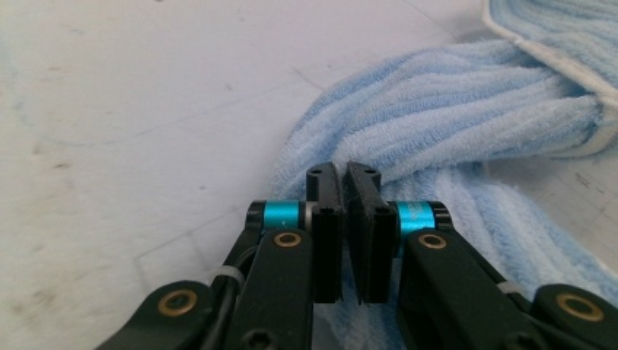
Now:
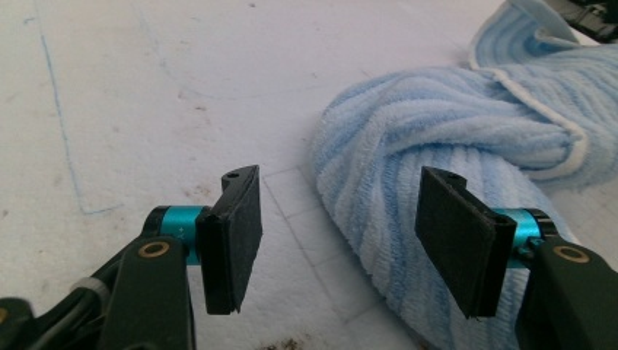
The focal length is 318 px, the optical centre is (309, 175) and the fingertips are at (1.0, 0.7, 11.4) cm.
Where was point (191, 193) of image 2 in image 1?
[25, 306]
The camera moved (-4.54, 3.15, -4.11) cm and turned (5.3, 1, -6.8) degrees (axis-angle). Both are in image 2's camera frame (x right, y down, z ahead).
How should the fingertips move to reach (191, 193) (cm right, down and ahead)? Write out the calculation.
In image 1: (25, 306)
Lens distortion: small
Corrected for the turn = (25, 306) rotated by (-5.3, -1, 6.8) degrees = (-13, 307)
Shift in x = -13 - 191 = -204 px
Pixels from centre = -13 - 309 = -322 px
Depth = (focal length * move right - pixels from centre * move ahead) / shift = (318 * (-4.54) - (-322) * (-4.11)) / (-204) = (-1443.72 - 1323.42) / (-204) = -2767.14 / (-204) = 13.6 cm
Right of the camera = (x - centre x) * depth / focal length = (191 - 309) * 13.6 / 318 = -5.0 cm
Down from the camera = (y - centre y) * depth / focal length = (193 - 175) * 13.6 / 318 = 0.8 cm
Offset = (right, down, depth) - fingertips = (-5.0, 0.8, 13.6) - (1.0, 0.7, 11.4) = (-6.0, 0.1, 2.2) cm
Between the fingers? no
